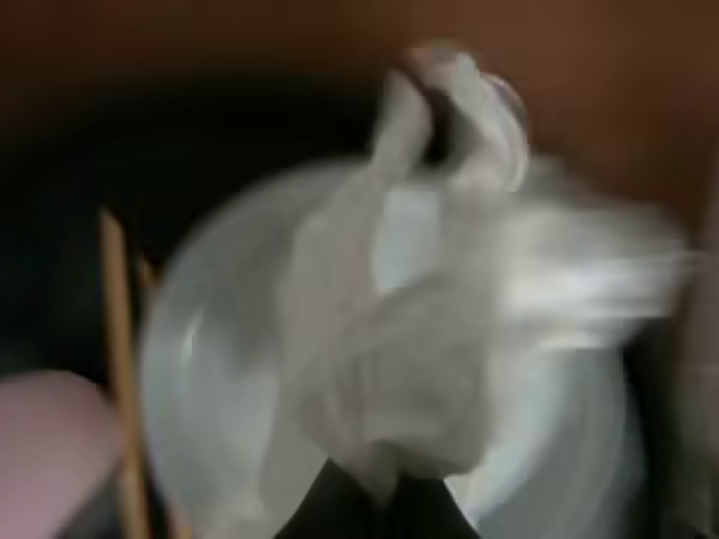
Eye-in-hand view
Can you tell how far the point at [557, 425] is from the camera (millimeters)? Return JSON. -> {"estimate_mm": 203}
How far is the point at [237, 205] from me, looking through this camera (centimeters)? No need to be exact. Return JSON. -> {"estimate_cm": 21}
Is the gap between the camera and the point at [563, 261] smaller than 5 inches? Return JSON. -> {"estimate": false}
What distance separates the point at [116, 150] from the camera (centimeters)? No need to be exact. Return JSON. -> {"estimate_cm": 21}
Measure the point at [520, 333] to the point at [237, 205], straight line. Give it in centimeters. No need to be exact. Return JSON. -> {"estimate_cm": 13}
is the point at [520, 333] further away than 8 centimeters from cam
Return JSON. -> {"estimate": true}
